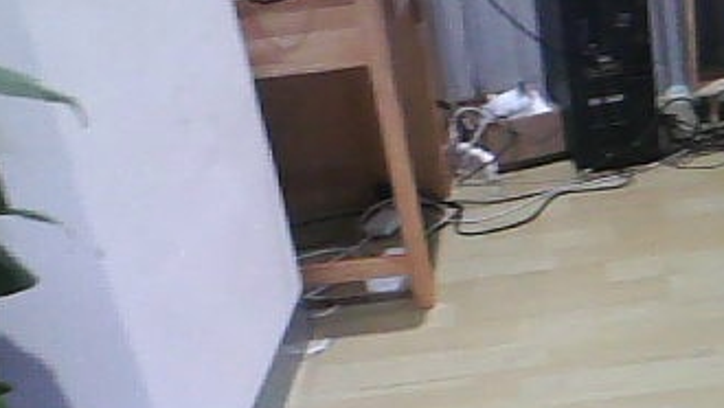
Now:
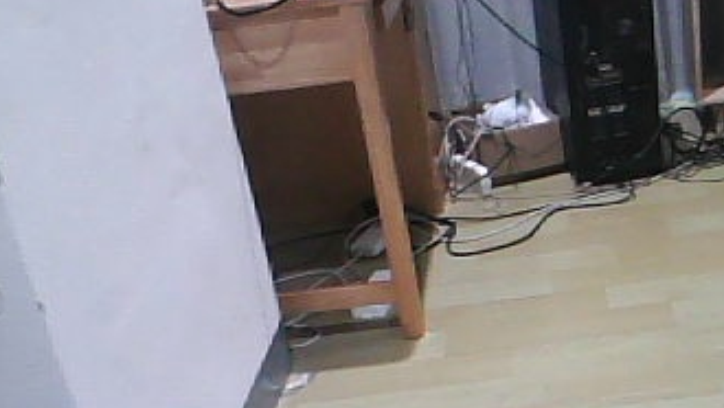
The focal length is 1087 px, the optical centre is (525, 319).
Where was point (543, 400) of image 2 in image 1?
[546, 361]
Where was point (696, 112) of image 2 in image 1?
[691, 103]
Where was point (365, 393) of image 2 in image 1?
[380, 357]
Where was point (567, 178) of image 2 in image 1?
[568, 165]
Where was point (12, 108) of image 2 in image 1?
[78, 75]
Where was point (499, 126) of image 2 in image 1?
[503, 115]
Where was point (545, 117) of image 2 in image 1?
[547, 107]
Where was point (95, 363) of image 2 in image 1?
[147, 308]
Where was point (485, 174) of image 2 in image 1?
[491, 161]
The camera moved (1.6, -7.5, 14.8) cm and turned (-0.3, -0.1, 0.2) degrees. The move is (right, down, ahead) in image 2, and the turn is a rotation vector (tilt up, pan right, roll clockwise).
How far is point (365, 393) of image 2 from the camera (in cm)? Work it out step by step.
Same point in image 1: (380, 357)
Lens distortion: small
Corrected for the turn = (380, 357) rotated by (0.3, 0.1, -0.2) degrees = (382, 352)
Shift in y = 352 - 393 = -41 px
Pixels from centre = 352 - 319 = 33 px
Depth = (focal length · move down - pixels from centre · move ahead) / shift = (1087 · (-7.5) - 33 · 14.8) / (-41) = (-8152.5 - 488.4) / (-41) = -8640.9 / (-41) = 210.8 cm
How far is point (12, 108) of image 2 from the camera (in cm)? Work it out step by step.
Same point in image 1: (78, 75)
Lens distortion: small
Corrected for the turn = (78, 75) rotated by (0.3, 0.1, -0.2) degrees = (79, 71)
Shift in x = 79 - 12 = 67 px
Pixels from centre = 79 - 525 = -446 px
Depth = (focal length · move right - pixels from centre · move ahead) / shift = (1087 · 1.6 - (-446) · 14.8) / 67 = (1739.2 - (-6600.8)) / 67 = 8340 / 67 = 124.5 cm
